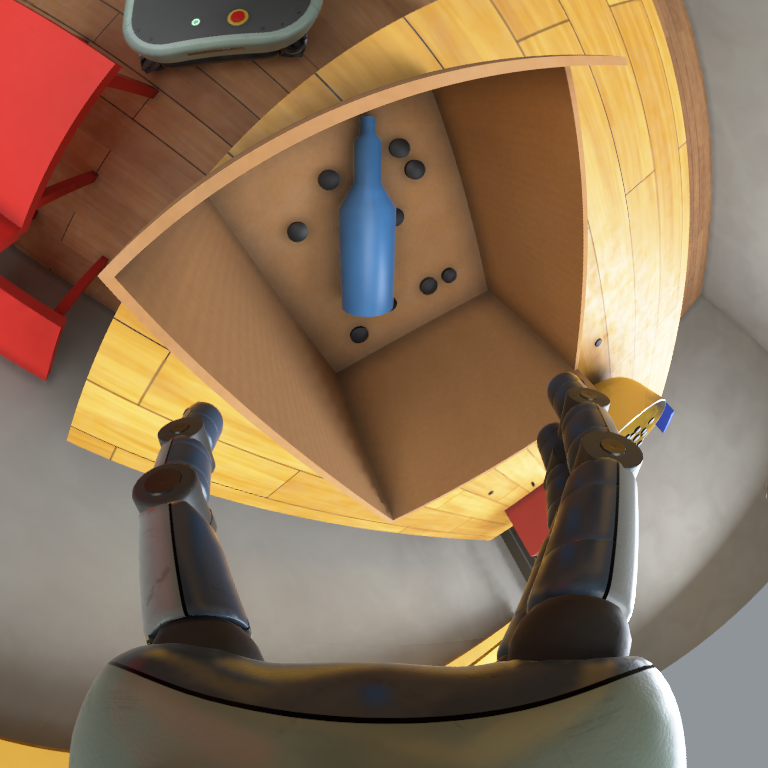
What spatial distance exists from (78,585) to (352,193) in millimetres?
851

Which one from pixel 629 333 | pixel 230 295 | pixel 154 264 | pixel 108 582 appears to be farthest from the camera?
pixel 629 333

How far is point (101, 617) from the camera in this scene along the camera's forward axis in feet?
1.220

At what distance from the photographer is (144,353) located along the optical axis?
0.389m

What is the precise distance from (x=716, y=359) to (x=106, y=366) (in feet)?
14.001

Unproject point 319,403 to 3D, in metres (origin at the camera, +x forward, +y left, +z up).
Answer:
(0.336, 0.066, -0.020)

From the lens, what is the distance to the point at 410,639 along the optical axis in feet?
3.385

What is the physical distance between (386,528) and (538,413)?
2.927ft

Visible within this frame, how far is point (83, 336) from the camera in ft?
2.473

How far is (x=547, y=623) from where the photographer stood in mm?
33

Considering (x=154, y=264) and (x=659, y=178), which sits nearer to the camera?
(x=154, y=264)

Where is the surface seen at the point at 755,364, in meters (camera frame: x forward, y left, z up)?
(1.851, -3.813, 0.200)

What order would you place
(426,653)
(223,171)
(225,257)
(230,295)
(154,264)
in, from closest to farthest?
(223,171) < (154,264) < (230,295) < (225,257) < (426,653)

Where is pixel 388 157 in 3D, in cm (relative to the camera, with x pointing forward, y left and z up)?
(33.3, -0.5, 27.0)

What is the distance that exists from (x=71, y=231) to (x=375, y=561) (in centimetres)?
172.2

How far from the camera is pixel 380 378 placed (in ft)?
1.622

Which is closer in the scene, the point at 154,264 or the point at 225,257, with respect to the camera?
the point at 154,264

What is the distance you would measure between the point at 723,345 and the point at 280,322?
4131mm

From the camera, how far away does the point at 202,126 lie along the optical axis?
0.678 meters

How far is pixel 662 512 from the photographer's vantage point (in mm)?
2109

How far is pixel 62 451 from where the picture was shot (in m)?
0.523

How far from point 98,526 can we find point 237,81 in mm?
1236

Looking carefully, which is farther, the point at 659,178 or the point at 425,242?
the point at 659,178
